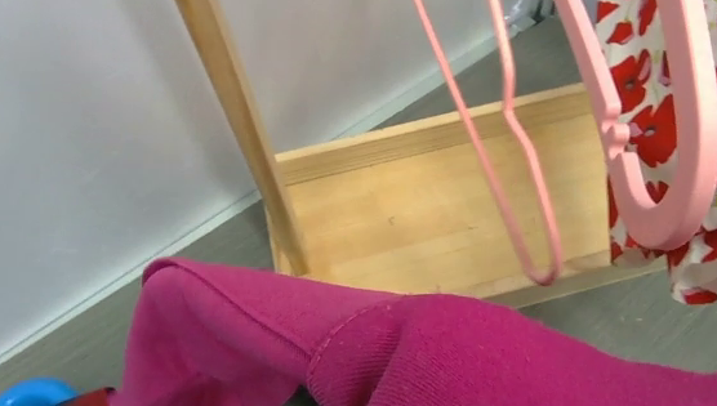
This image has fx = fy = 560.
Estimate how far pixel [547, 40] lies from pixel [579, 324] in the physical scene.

35.7cm.

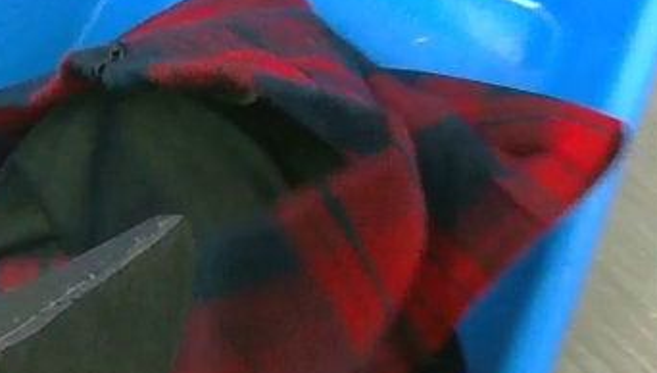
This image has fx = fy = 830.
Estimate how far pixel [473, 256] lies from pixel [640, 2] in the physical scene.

14.0cm.

